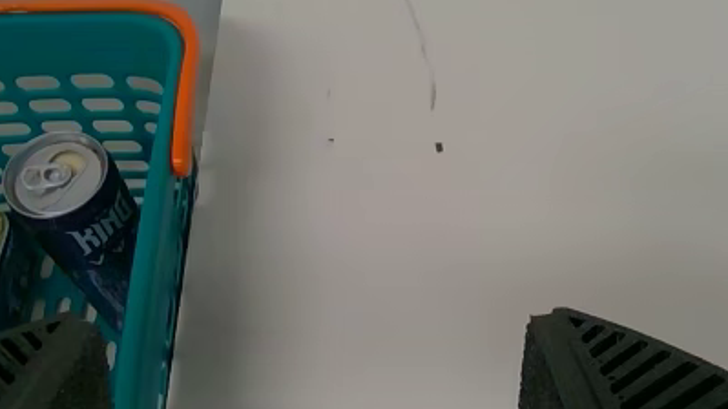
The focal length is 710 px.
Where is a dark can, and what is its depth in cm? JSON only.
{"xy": [64, 187], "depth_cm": 36.3}
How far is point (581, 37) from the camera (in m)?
0.41
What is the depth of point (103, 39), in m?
0.39
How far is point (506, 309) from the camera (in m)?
0.34
